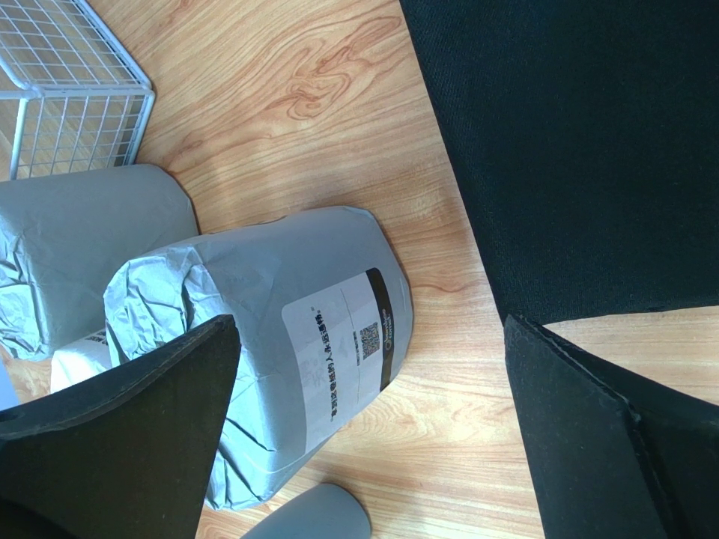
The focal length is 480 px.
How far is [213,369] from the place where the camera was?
13.0 centimetres

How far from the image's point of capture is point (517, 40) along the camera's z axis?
181 mm

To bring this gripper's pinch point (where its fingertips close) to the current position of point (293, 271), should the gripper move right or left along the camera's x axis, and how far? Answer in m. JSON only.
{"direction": "left", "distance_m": 0.029}

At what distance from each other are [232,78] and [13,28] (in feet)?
0.454

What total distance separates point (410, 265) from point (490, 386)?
0.244 feet

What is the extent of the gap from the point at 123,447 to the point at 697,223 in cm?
18.6

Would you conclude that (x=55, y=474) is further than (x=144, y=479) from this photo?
No

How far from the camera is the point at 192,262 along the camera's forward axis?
0.176 meters

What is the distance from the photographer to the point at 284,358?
17.9 centimetres

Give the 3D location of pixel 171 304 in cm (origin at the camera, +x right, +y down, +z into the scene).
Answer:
(-6.9, 1.3, 18.0)

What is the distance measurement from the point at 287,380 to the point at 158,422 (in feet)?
0.267

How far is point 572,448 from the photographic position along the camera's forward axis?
0.092m

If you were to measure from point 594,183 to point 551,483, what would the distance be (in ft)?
0.394

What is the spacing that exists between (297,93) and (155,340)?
148 mm

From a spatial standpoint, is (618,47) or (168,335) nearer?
(618,47)

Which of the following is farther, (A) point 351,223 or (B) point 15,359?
(B) point 15,359

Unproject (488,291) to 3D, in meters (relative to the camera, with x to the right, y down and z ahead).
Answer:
(0.062, 0.011, 0.230)

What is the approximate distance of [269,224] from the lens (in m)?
0.216

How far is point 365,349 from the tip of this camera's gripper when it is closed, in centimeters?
6.9

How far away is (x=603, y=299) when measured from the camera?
0.191 meters

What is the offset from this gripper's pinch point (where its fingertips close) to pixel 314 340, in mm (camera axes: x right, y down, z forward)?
(-20, 11, 41)

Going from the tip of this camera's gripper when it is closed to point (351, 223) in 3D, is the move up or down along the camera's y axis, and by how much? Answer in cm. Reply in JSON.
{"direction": "up", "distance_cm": 3.9}

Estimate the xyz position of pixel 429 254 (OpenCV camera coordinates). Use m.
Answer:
(0.035, -0.007, 0.243)

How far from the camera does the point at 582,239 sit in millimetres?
189

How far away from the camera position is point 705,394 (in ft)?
0.619

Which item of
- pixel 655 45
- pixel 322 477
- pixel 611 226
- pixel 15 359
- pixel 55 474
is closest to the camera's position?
pixel 55 474

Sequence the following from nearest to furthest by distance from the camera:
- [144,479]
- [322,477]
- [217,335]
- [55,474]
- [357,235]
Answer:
[55,474]
[144,479]
[217,335]
[357,235]
[322,477]
